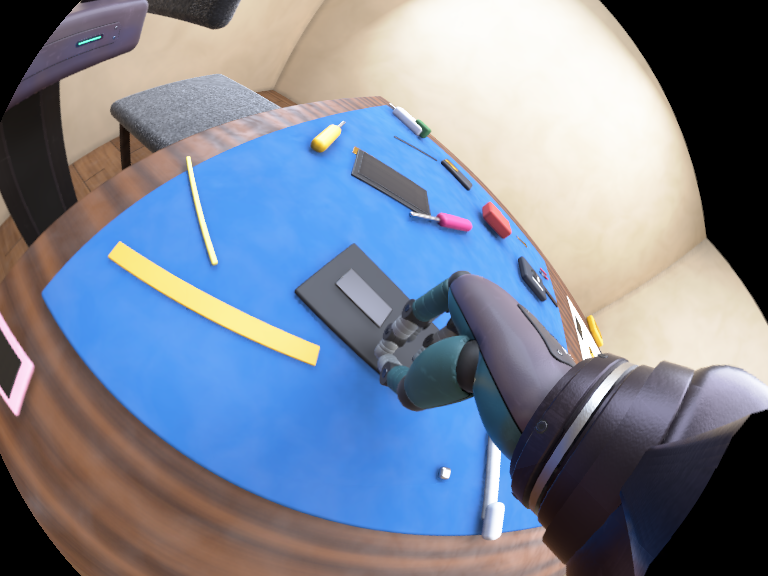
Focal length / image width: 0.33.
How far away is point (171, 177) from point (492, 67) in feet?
7.078

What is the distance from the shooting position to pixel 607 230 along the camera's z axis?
175.5 cm

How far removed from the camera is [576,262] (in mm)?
2116

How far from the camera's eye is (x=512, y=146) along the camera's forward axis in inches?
65.12

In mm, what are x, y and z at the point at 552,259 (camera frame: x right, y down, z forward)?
(1751, -296, 2205)

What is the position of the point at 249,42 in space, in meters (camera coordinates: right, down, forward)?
(-0.974, -1.777, 1.004)

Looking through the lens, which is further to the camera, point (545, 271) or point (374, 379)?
point (545, 271)

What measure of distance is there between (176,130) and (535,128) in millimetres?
2233

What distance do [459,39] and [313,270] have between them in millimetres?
2167

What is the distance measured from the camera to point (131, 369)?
100mm

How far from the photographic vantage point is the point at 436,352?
101 mm

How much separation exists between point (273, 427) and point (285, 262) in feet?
0.463

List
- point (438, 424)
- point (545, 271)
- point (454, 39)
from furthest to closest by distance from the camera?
1. point (454, 39)
2. point (545, 271)
3. point (438, 424)

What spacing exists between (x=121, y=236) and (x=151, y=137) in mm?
579

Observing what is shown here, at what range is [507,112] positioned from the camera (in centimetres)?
147.7

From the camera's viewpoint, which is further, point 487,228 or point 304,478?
point 487,228

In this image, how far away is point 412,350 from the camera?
249mm

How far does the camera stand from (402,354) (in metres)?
0.239

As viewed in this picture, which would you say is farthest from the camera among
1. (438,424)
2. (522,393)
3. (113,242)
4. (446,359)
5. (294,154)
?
(294,154)

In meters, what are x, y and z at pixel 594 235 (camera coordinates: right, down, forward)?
(2.089, -0.521, 1.851)

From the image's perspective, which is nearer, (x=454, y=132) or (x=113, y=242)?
(x=113, y=242)

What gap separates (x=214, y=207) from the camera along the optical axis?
19.4 centimetres

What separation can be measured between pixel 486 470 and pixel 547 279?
0.766 meters
